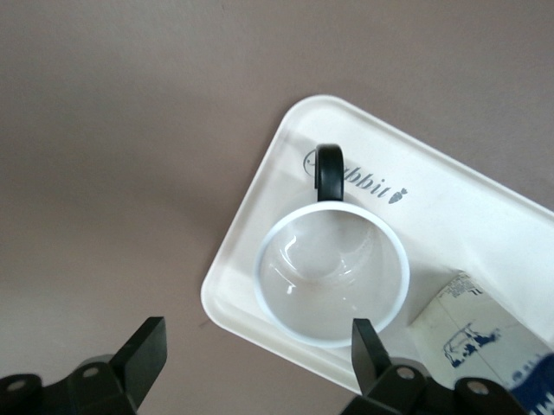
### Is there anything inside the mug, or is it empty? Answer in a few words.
It looks empty.

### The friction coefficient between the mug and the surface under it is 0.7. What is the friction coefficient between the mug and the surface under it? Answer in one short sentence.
The friction coefficient between the mug and the surface under it is 0.7.

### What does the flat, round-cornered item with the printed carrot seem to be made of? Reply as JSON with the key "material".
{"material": "plastic"}

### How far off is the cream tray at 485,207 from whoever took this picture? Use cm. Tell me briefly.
Approximately 27.0 cm.

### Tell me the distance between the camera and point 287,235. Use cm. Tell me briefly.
Depth: 28.4 cm.

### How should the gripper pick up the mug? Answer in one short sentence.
Grip it gently by its black handle or its rim and keep it level while lifting.

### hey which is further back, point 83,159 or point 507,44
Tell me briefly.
Point 83,159.

